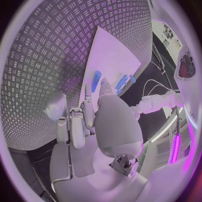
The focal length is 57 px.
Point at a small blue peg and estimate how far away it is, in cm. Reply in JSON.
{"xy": [96, 81], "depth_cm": 12.5}
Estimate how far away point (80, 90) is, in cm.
14.8
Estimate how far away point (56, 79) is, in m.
0.079
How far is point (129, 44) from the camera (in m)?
0.116
